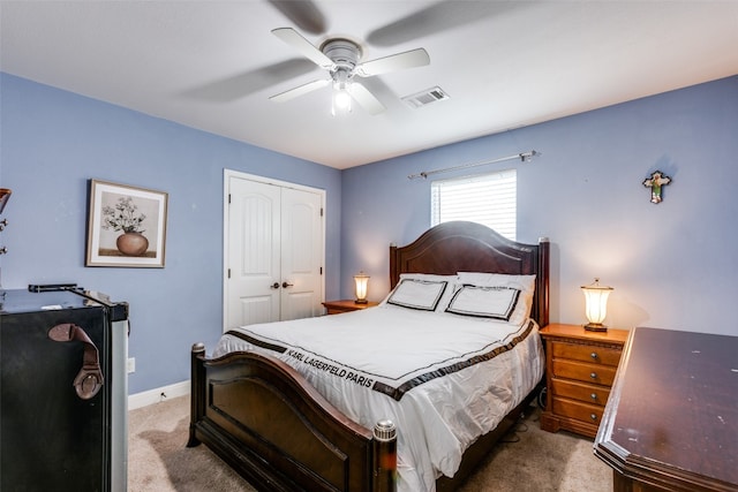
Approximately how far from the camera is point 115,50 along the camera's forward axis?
2.10 meters

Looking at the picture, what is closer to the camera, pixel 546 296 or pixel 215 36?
pixel 215 36

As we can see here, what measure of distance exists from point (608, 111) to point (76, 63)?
3.83 meters

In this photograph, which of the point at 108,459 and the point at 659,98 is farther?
the point at 659,98

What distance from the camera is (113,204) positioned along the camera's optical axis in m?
2.83

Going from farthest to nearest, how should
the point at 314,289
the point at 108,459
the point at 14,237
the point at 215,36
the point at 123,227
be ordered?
the point at 314,289 > the point at 123,227 > the point at 14,237 > the point at 215,36 > the point at 108,459

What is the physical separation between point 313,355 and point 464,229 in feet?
7.26

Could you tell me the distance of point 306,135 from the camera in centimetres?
351

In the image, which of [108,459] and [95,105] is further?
[95,105]

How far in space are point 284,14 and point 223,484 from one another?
250 centimetres

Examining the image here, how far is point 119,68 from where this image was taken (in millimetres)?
2303

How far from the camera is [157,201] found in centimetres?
307

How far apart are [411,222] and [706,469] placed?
3525 mm

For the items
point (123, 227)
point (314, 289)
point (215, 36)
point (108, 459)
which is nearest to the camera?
point (108, 459)

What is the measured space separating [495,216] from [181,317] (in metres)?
3.11

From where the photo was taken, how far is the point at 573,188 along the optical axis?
301 cm

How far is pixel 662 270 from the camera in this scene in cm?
260

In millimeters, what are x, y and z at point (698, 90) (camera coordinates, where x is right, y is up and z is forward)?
(2319, 1096, 2498)

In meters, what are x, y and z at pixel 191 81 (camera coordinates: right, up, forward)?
(-1.23, 1.14, 2.46)

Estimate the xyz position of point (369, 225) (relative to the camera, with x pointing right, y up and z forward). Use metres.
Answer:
(0.01, 0.26, 4.49)

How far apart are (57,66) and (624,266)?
4.23 meters

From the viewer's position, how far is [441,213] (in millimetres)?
3893

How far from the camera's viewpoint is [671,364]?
4.46 ft
